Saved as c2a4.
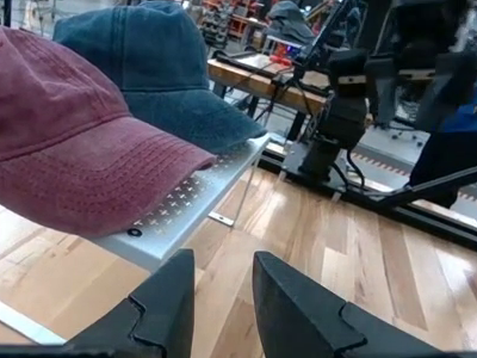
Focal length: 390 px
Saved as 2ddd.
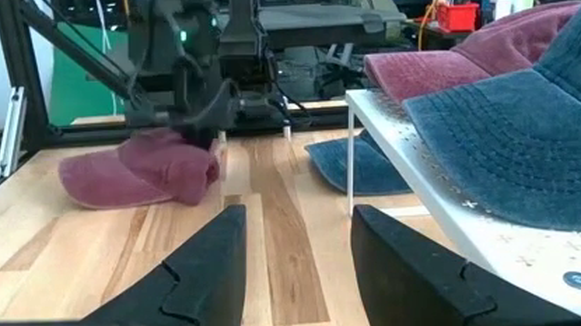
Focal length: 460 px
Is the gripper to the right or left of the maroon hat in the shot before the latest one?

right

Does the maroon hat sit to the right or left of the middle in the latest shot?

left

